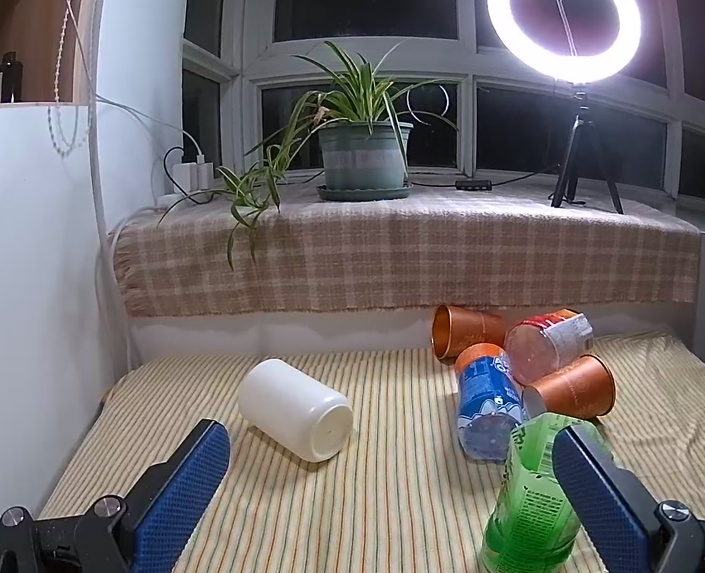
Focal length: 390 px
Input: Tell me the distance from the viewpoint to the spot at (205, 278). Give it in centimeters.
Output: 50.5 cm.
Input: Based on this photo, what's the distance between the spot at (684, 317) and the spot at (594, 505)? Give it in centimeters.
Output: 70.3 cm.
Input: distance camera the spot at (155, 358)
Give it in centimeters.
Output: 53.8 cm.
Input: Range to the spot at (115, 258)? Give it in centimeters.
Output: 49.7 cm.
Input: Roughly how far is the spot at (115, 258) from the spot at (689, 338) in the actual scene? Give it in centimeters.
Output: 99.8 cm.
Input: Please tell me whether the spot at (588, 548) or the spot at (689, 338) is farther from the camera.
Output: The spot at (689, 338).
